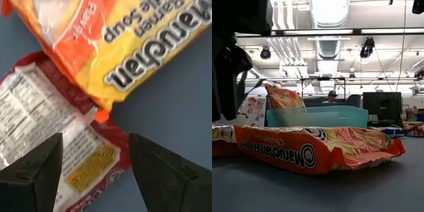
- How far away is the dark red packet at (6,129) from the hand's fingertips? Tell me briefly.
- Around 58 mm, I'd say.
